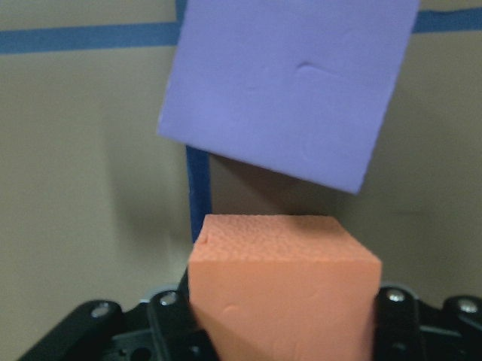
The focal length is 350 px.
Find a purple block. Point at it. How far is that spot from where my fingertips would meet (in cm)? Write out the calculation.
Where the fingertips would meet: pixel (272, 264), depth ≈ 15.9 cm
Purple block: pixel (282, 84), depth ≈ 9.6 cm
Forward = object depth − fingertip depth = 9.6 − 15.9 = -6.3 cm
Right of the fingertips ≈ -0.2 cm
Down from the fingertips ≈ -6.4 cm
Total distance = √(forward² + right² + down²) = √((-6.3)² + (-0.2)² + (-6.4)²) = 9.0 cm
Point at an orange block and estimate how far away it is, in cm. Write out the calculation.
Pixel: (283, 286)
Opposite edges: (190, 288), (378, 288)
Span in the image = 378 − 190 = 188 px
Physical span ≈ 5.7 cm
Depth = focal length × physical span ÷ span in the image = 350 × 5.7 ÷ 188 = 10.6 cm
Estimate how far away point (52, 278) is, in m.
0.169
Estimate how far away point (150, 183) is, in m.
0.164
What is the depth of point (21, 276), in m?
0.169
